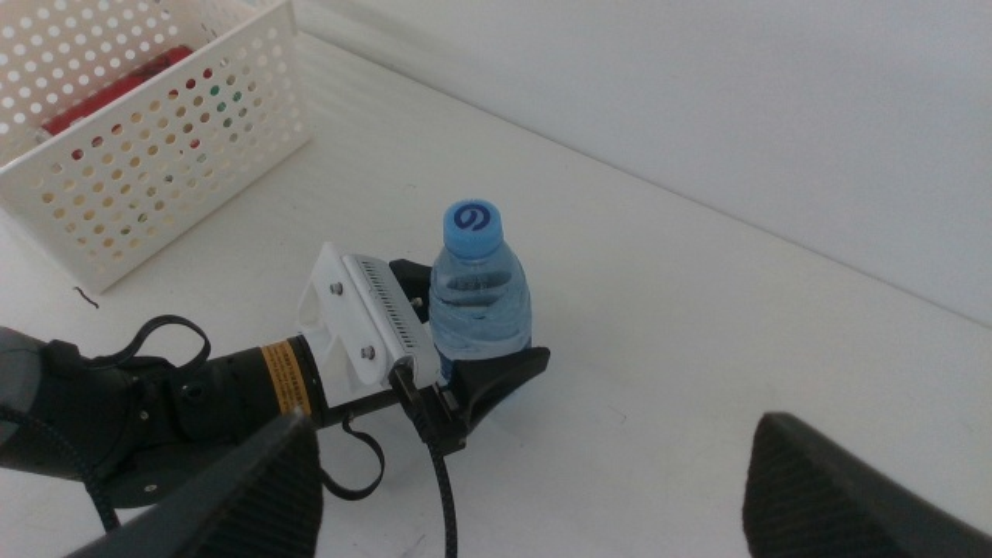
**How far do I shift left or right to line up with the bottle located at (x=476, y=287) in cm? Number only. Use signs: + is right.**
-1.8

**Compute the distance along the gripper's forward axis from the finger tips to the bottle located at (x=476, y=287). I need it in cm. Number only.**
26.5

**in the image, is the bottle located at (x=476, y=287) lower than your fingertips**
no

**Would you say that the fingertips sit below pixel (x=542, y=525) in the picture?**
no

